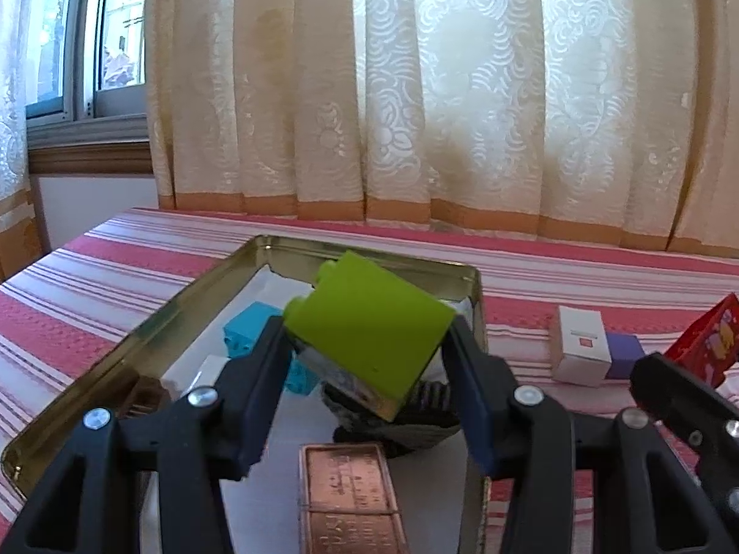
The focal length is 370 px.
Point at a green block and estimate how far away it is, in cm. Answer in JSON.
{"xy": [371, 329], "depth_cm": 9.6}
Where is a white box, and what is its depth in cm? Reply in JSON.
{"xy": [578, 340], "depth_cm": 24.0}
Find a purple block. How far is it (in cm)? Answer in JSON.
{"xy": [626, 348], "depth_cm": 23.5}
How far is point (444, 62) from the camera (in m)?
0.454
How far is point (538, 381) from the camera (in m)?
0.235
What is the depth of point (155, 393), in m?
0.175
